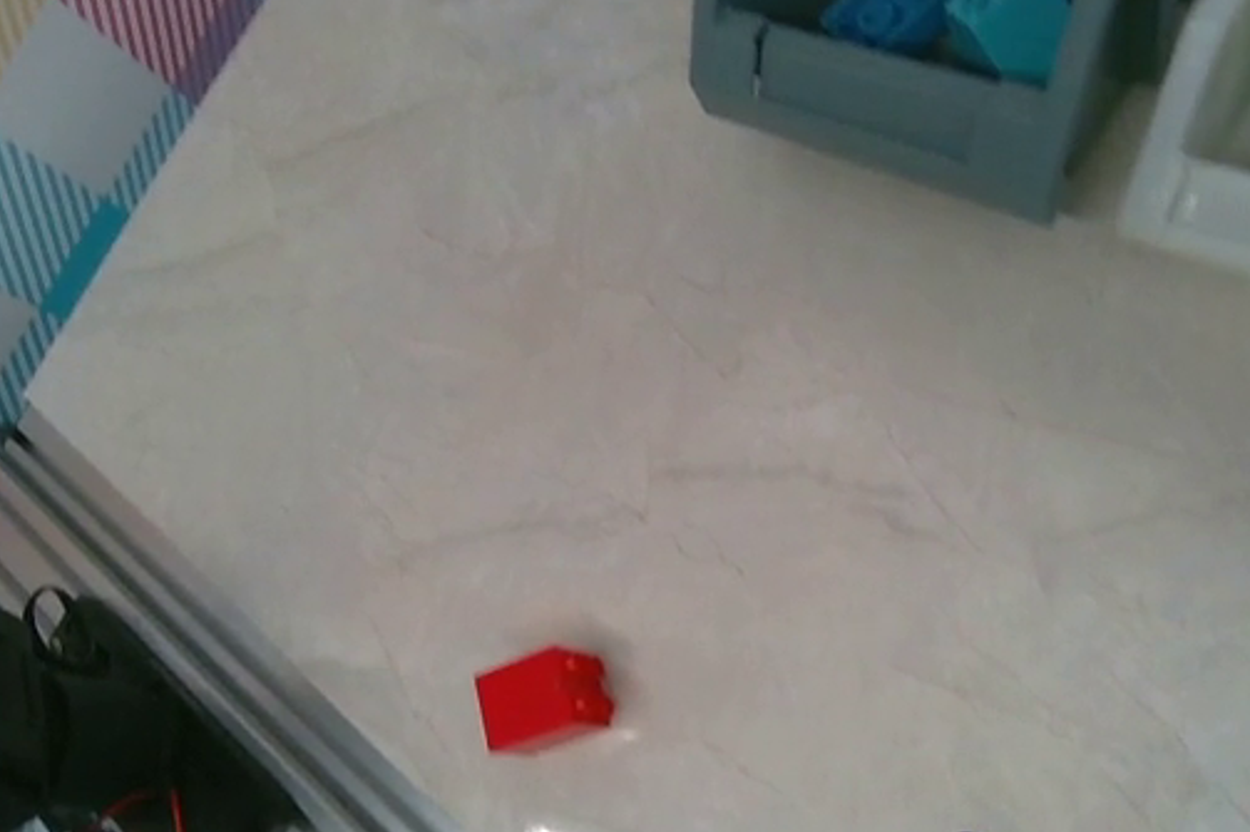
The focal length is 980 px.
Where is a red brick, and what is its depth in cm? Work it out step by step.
Position in the image: (542, 699)
Edge pixels: (480, 718), (608, 677)
Size in the image = sqrt((608 - 480)^2 + (718 - 677)^2) = 134 px
Physical size ≈ 5.2 cm
Depth = focal length * physical size / size in the image = 980 * 5.2 / 134 = 38.0 cm
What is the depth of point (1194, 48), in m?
0.28
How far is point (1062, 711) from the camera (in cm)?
32.0
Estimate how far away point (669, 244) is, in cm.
43.1
